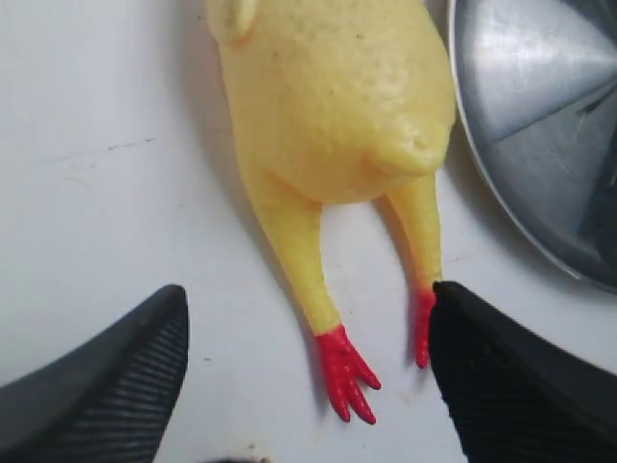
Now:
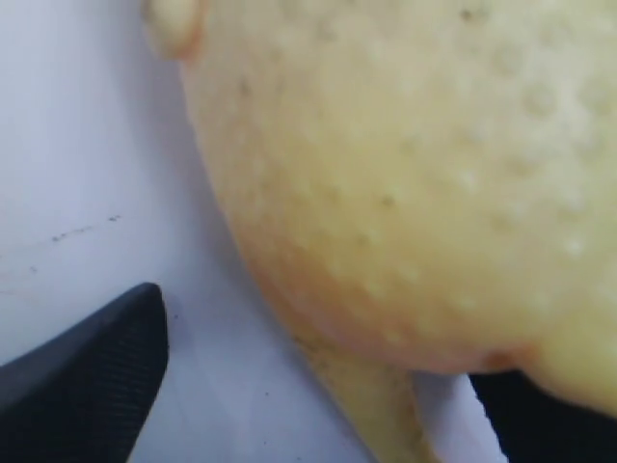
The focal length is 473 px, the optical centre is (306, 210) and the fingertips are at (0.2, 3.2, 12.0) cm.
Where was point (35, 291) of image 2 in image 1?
[91, 179]
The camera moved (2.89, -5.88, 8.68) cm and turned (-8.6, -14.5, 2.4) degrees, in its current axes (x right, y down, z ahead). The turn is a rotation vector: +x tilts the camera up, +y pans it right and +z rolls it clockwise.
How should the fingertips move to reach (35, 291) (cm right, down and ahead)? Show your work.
Match in image 1: (91, 179)
Lens distortion: small
With the camera's turn undone = (91, 179) rotated by (8.6, 14.5, -2.4) degrees = (218, 118)
Parallax in x = 218 - 35 = 183 px
Pixels from centre = 218 - 306 = -88 px
Depth = (focal length · move right - pixels from centre · move ahead) / parallax = (473 · 2.89 - (-88) · 8.68) / 183 = (1366.97 - (-763.84)) / 183 = 2130.81 / 183 = 11.6 cm
Right of the camera = (x - centre x) · depth / focal length = (35 - 306) · 11.6 / 473 = -6.6 cm
Down from the camera = (y - centre y) · depth / focal length = (291 - 210) · 11.6 / 473 = 2.0 cm
Offset = (right, down, depth) - fingertips = (-6.6, 2.0, 11.6) - (0.2, 3.2, 12.0) = (-6.8, -1.2, -0.4) cm
Is that point where the fingertips would close? no
